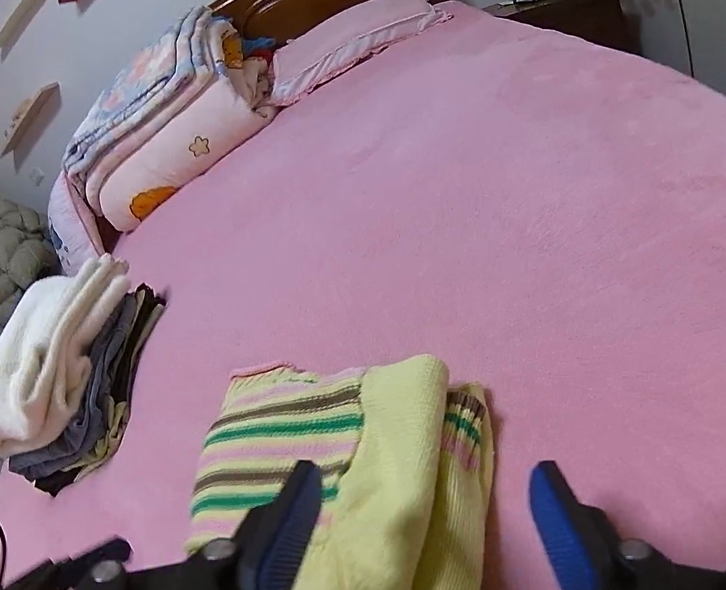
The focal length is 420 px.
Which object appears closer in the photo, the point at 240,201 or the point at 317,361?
the point at 317,361

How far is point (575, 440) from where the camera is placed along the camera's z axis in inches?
6.03

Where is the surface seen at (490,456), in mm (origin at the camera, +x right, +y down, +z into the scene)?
(57, 72, 168)

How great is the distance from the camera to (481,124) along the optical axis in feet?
1.380

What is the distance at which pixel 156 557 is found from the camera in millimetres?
245

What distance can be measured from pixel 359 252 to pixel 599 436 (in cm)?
25.1

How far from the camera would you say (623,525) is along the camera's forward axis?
117mm

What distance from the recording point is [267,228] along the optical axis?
51.3 cm

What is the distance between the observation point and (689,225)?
192mm

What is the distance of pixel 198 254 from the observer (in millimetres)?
606

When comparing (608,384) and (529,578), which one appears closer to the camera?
(529,578)

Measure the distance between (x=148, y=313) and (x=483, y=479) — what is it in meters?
0.528

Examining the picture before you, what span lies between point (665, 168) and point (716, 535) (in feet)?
0.832

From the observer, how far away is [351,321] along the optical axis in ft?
0.978

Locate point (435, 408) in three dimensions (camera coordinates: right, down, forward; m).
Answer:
(0.030, 0.048, 0.167)

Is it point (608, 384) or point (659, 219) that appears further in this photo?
point (659, 219)

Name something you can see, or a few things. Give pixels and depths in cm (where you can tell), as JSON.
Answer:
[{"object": "nightstand", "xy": [566, 7]}, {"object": "pillow", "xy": [357, 38], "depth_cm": 105.3}]

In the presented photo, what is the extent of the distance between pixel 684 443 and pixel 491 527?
0.301 feet
